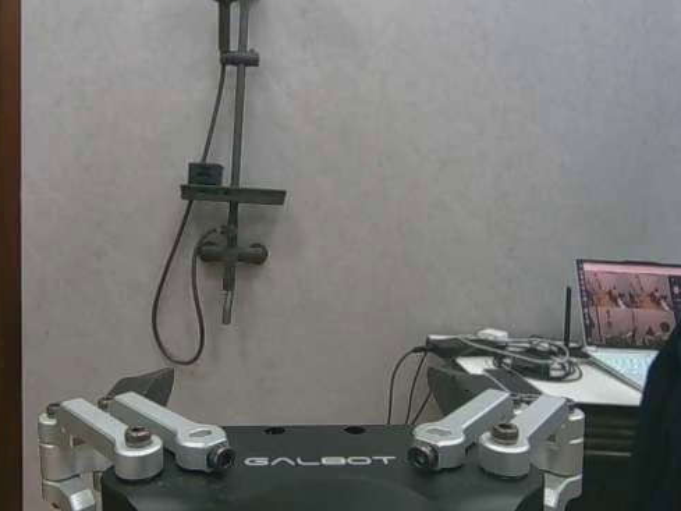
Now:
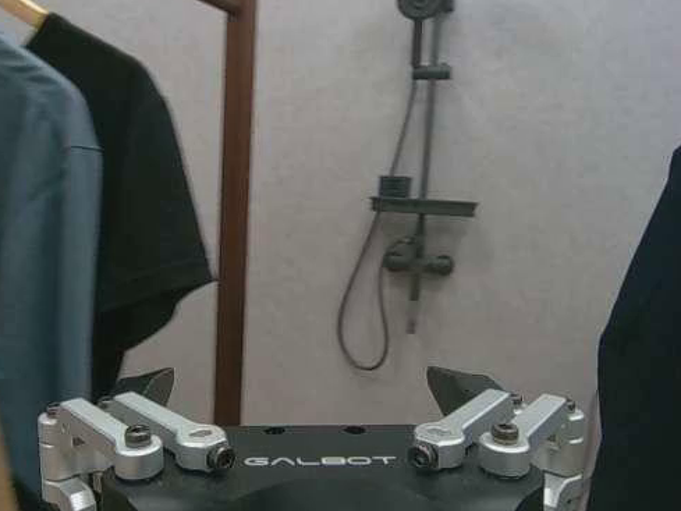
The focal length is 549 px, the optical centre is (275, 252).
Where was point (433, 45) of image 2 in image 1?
[241, 30]
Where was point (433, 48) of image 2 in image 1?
[241, 33]
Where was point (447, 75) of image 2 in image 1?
[256, 62]
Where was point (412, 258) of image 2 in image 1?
[226, 247]
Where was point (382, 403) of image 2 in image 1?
[201, 396]
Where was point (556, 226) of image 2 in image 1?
[359, 213]
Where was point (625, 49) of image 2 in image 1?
[414, 48]
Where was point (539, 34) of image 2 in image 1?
[341, 27]
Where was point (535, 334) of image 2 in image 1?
[344, 317]
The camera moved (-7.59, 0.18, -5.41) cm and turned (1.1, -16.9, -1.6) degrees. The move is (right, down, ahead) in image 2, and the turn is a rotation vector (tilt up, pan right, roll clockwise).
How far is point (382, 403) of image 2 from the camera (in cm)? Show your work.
Same point in image 1: (201, 396)
Lens distortion: small
Corrected for the turn = (201, 396) rotated by (-1.1, 16.9, 1.6) degrees = (360, 408)
Parallax in x = 360 − 382 = -22 px
Pixels from centre = 360 − 275 = 85 px
Depth = (focal length × move right − pixels from centre × move ahead) / parallax = (549 × (-7.59) − 85 × (-5.41)) / (-22) = (-4166.91 − (-459.85)) / (-22) = -3707.06 / (-22) = 168.5 cm
